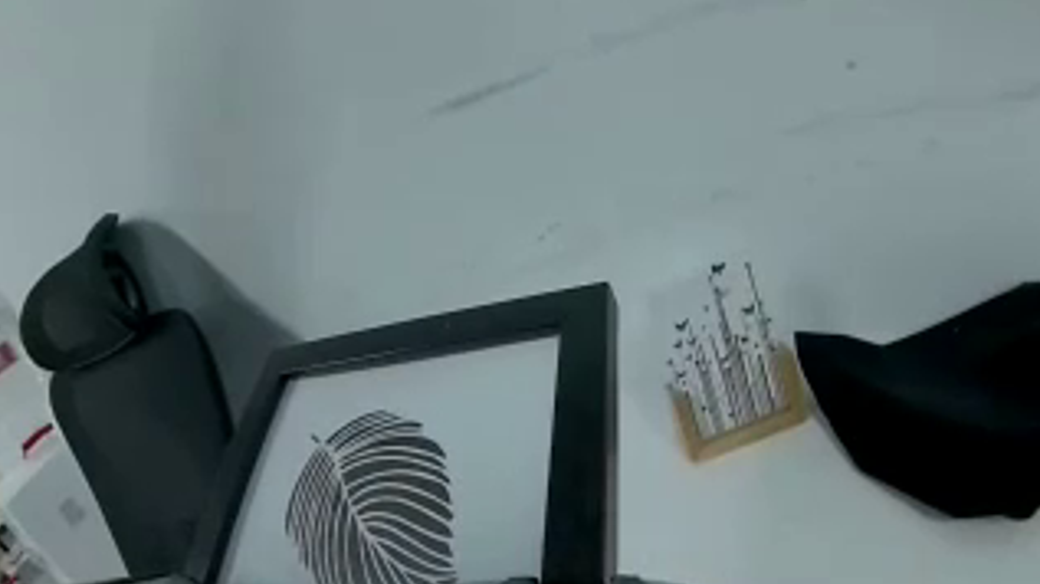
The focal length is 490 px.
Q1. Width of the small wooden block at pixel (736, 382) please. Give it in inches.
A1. Probably around 4.1 in.

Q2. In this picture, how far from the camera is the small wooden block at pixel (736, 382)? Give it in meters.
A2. It's 0.383 m away.

